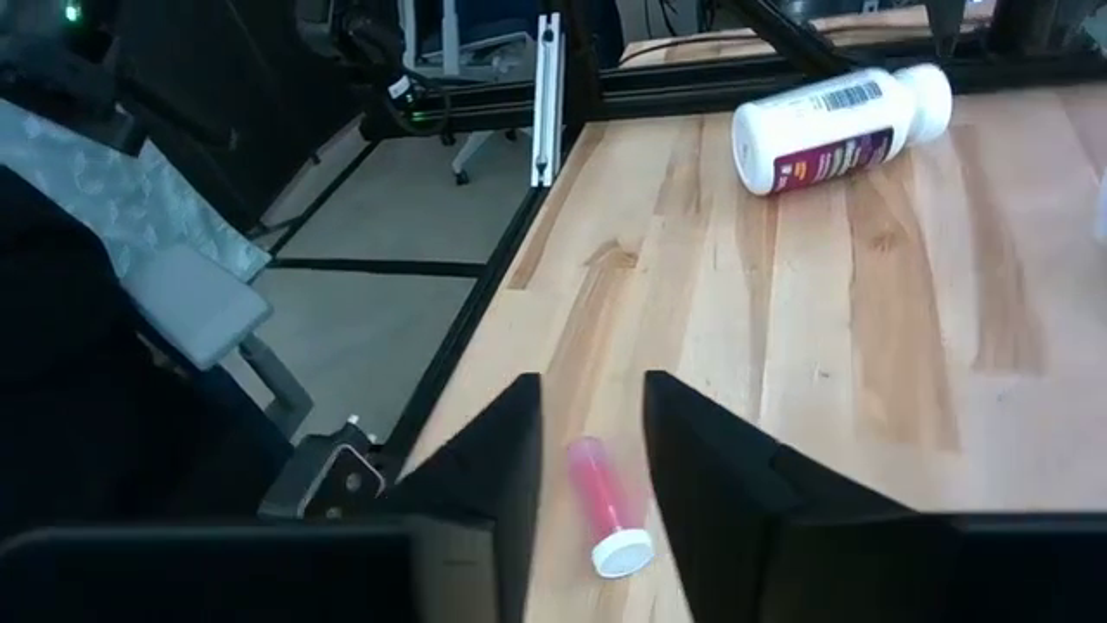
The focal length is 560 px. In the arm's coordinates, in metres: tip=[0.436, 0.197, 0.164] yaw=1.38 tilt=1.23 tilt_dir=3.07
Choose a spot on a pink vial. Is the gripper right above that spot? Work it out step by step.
Pink vial: pixel (604, 509)
Going straight down, the gripper lands: below the picture
Error right in the picture: about -0.032 m
Error up in the picture: about 0.062 m
Picture right, in the arm's axes = (cos(yaw), sin(yaw)) = (cos(1.38), sin(1.38)) = (0.190, 0.982)
Picture up, in the arm's axes = (-sin(yaw), cos(yaw)) = (-0.982, 0.190)
Move = error right * picture right + error up * picture up = -0.032 * (0.190, 0.982) + 0.062 * (-0.982, 0.190) = (-0.067, -0.020) m
New position = tip + move = (0.436, 0.197) + (-0.067, -0.020) = (0.369, 0.177) m
Length of the move = sqrt((-0.067)^2 + (-0.020)^2) = 0.070 m
Lined up (within 0.02 m)? 0.070 >= 0.02, so no
